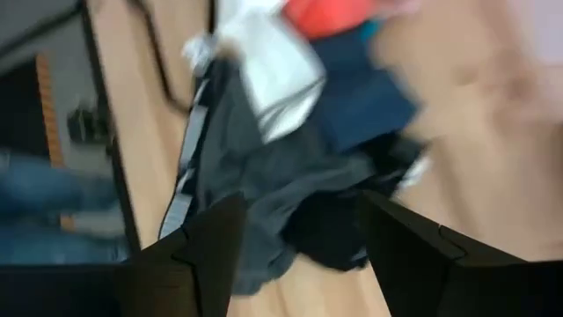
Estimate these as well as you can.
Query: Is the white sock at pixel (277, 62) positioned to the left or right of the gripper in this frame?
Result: Left
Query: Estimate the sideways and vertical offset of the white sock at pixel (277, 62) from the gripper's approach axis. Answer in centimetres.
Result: Left: 1.3 cm, up: 4.5 cm
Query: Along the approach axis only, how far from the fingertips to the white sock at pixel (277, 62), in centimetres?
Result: 23.4 cm
